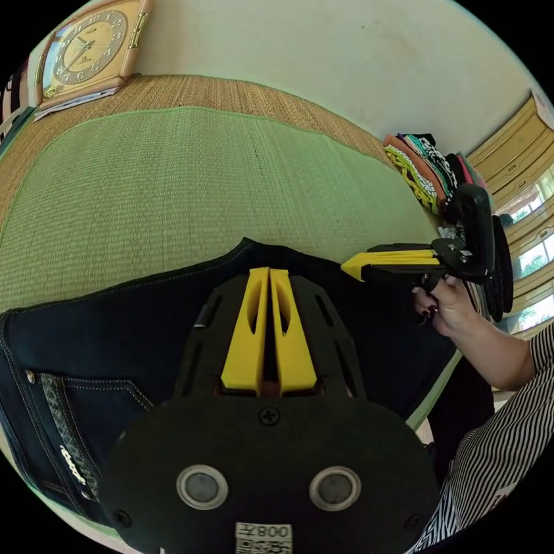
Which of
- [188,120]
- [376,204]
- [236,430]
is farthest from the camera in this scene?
[376,204]

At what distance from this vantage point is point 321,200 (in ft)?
1.25

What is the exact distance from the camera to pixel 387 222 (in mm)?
477

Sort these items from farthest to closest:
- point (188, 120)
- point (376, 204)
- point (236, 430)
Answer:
point (376, 204), point (188, 120), point (236, 430)

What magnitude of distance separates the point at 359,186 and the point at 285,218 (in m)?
0.32

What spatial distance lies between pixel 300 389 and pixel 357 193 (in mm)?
525

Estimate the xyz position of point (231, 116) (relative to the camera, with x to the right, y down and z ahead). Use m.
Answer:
(-0.109, -0.398, 0.348)

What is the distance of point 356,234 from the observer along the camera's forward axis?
39.0 cm

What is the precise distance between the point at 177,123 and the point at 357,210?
1.522 feet

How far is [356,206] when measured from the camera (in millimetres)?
431

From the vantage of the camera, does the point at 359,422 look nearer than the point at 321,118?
Yes

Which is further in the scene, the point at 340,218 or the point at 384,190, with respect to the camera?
the point at 384,190

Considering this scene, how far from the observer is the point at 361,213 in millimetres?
429

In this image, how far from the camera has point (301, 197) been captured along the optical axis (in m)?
0.35

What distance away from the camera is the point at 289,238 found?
311 millimetres

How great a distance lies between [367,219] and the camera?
1.414ft

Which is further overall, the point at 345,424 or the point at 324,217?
the point at 324,217

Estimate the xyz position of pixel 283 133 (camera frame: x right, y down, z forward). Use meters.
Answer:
(0.021, -0.390, 0.413)

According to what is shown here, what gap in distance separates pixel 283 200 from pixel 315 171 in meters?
0.16

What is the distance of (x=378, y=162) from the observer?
0.66m

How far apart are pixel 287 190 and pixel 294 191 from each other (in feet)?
0.06

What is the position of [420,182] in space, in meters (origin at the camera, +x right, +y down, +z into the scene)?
(0.752, -0.489, 0.714)
